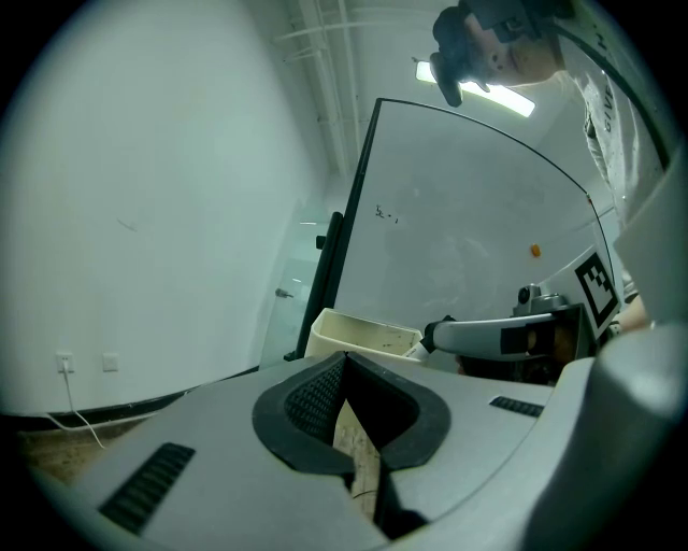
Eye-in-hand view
[request] farther from camera: point (242, 189) or point (487, 244)?
[reply] point (242, 189)
[request] Does point (429, 278) fall at a range of less than 10 cm from the camera?
[reply] Nope.
[request] Verify: point (215, 199) has smaller depth from the camera than point (231, 222).
[reply] Yep.
[request] I want the one farther from the camera, point (239, 266) or point (255, 321).
[reply] point (255, 321)
